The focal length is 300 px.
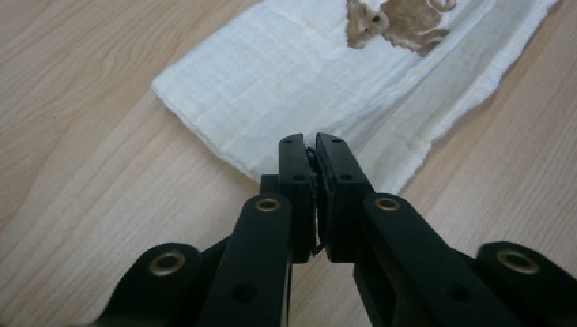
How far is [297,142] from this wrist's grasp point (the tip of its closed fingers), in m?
0.012

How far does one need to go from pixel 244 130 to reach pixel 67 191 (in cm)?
9.5

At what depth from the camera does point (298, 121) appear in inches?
6.35

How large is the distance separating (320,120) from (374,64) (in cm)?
5.1

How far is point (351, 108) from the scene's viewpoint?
0.540ft

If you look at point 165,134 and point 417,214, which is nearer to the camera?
point 417,214

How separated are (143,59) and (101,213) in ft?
0.316

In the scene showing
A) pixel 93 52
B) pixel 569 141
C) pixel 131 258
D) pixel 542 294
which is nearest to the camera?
pixel 542 294

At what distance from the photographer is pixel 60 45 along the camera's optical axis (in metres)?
0.186

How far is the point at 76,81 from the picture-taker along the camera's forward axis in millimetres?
176

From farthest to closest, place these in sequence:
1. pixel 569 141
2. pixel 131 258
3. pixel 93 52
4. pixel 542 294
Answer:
1. pixel 93 52
2. pixel 569 141
3. pixel 131 258
4. pixel 542 294

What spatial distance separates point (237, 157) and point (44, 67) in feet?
0.457

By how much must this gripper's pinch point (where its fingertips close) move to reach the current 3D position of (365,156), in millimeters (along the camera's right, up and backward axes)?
(30, 6, -41)

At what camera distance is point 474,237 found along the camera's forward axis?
0.140 meters

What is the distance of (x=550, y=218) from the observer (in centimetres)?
14.4

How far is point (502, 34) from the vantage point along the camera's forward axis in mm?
182

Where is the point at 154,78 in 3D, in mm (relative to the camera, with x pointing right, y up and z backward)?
(-80, 51, -176)

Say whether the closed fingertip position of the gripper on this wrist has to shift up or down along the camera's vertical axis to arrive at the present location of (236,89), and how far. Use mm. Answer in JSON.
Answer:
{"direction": "up", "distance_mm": 44}

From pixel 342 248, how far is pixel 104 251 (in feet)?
0.383

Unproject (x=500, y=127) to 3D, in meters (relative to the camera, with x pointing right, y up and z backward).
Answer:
(0.118, 0.020, -0.163)

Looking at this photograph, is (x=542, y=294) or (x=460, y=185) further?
(x=460, y=185)

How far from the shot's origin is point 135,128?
0.163m

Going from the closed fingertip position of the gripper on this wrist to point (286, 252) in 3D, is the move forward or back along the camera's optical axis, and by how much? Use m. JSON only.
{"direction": "back", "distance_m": 0.052}

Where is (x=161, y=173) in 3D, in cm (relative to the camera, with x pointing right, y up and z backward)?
(-6.6, -0.5, -15.3)

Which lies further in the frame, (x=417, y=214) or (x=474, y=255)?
(x=474, y=255)

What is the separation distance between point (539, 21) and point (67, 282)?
0.305m

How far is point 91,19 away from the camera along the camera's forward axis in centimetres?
19.5
